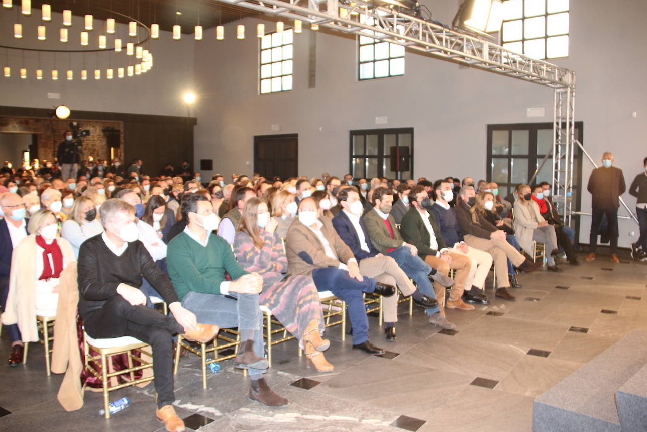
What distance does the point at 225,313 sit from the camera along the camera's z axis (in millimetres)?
3484

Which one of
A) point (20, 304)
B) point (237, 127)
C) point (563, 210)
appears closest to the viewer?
point (20, 304)

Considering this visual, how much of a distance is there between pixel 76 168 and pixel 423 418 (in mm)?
11542

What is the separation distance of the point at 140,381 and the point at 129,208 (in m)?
1.03

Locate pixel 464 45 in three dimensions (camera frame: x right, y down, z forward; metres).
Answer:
(1.89, -2.29, 7.31)

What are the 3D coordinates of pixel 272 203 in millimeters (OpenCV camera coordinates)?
(-437, -103, 4651)

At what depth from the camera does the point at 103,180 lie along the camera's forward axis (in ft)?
32.1

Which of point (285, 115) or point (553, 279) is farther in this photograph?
point (285, 115)

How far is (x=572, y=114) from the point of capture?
30.8 ft

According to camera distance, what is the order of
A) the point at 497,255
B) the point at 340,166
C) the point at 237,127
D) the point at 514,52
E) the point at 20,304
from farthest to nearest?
1. the point at 237,127
2. the point at 340,166
3. the point at 514,52
4. the point at 497,255
5. the point at 20,304

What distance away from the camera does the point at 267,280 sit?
4.01m

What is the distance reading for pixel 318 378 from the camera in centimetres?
377

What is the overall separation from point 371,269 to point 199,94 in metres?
14.0

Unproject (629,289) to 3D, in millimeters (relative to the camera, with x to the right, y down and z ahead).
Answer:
(3706, 894, 6583)

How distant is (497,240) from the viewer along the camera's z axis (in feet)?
20.5

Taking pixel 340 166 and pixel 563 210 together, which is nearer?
pixel 563 210

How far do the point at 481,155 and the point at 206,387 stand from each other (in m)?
8.68

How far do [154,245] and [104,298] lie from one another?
1422 millimetres

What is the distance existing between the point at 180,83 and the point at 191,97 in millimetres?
697

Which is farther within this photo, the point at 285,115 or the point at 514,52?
the point at 285,115

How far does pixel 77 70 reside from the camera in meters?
15.3

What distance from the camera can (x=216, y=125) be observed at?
55.1 ft

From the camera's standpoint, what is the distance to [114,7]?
1429cm
